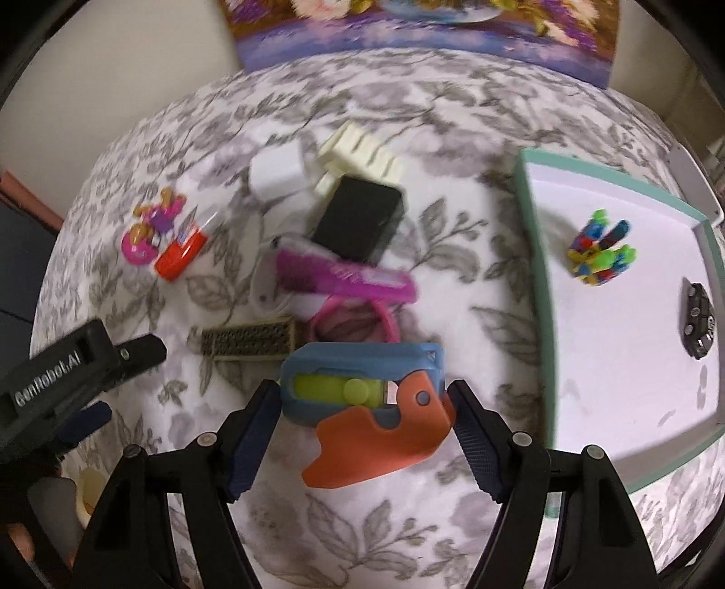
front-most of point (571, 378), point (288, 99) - point (571, 378)
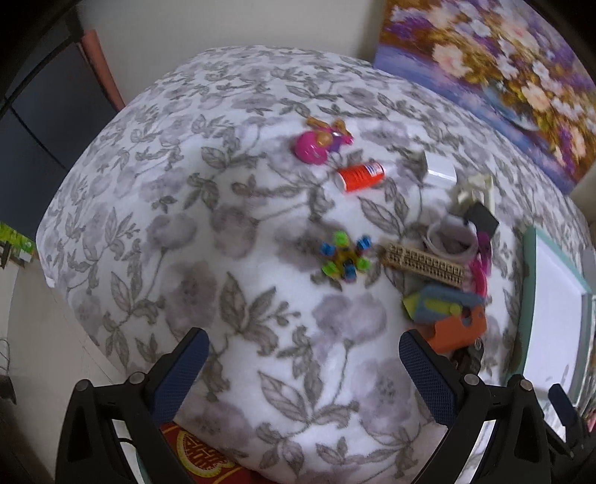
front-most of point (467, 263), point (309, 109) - point (467, 263)
